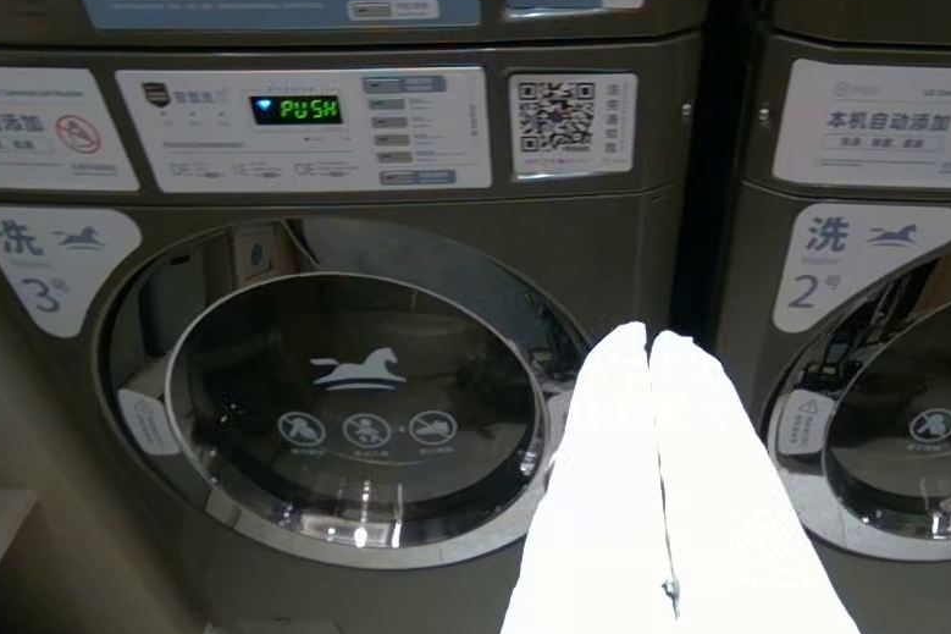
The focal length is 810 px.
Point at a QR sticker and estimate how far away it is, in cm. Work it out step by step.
Pixel: (570, 110)
Edges: (516, 126), (633, 124)
Size in pixels = √((633 − 516)² + (126 − 124)²) = 117 px
Physical size ≈ 9.7 cm
Distance from the camera = focal length × physical size / size in pixels = 810 × 9.7 / 117 = 67.2 cm
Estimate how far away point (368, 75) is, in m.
0.615
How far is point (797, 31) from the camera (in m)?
0.624
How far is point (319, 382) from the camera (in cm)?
88.1
